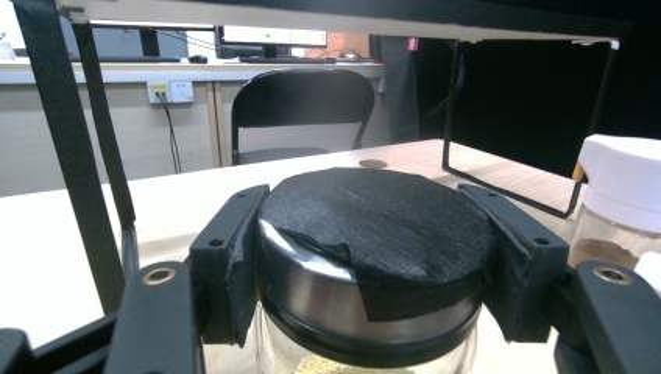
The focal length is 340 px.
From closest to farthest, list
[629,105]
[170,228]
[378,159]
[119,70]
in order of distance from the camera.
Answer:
[170,228]
[378,159]
[629,105]
[119,70]

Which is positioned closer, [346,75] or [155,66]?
[346,75]

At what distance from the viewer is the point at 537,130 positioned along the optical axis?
1.296 metres

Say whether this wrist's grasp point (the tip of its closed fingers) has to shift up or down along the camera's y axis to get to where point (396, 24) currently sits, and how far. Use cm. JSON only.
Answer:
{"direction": "up", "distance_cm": 11.4}

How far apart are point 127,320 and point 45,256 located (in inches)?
13.57

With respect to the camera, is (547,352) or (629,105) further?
(629,105)

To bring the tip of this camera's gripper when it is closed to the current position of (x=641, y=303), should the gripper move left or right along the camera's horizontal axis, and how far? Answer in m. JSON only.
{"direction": "right", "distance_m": 0.044}

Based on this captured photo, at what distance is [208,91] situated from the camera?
1449 mm

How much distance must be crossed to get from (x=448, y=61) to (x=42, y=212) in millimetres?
1578

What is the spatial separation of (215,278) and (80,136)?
117mm

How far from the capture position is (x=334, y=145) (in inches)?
69.39

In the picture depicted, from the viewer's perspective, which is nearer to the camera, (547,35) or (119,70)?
(547,35)

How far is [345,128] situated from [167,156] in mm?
855

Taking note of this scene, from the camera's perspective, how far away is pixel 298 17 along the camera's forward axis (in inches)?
8.00

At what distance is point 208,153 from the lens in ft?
5.052

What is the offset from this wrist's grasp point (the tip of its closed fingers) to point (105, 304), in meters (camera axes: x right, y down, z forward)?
(-0.125, 0.053, 0.058)

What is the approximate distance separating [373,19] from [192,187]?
35.8 cm

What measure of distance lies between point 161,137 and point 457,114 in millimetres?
1322

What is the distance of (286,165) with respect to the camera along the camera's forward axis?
0.559m

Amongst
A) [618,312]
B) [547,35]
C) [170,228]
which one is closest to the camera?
[618,312]

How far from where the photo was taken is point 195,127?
1.475m

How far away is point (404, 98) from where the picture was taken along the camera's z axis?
5.042ft

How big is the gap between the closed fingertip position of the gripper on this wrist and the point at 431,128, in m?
1.621

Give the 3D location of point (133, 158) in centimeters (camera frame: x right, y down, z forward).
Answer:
(-81.7, -11.9, 138.7)

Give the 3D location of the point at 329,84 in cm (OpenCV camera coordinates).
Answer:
(-0.5, -29.3, 96.9)

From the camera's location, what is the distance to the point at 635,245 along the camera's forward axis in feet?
0.726

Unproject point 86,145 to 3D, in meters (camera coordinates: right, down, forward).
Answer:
(-0.106, -0.018, 0.145)
